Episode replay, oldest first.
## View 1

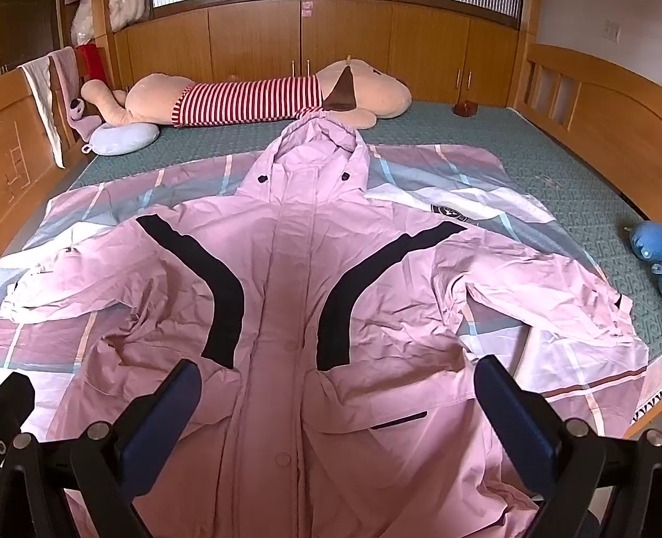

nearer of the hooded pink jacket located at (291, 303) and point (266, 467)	Point (266, 467).
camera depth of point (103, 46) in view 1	34 in.
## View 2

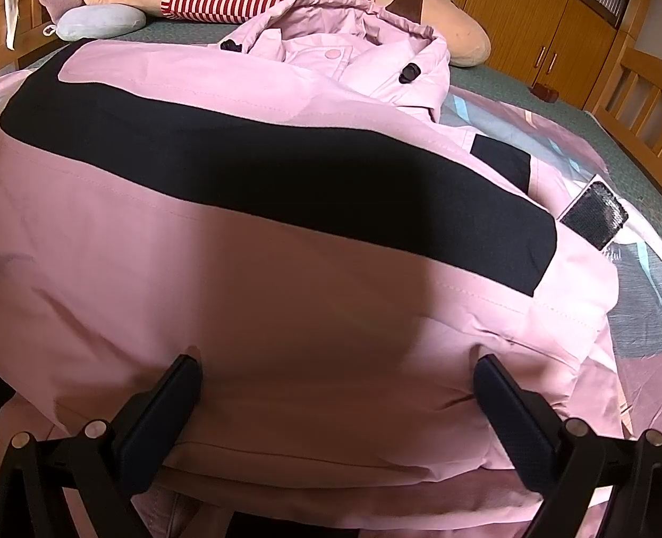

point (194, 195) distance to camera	4 in.
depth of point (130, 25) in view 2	21 in.
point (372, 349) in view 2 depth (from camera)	4 in.
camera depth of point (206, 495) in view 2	3 in.
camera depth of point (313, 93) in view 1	39 in.
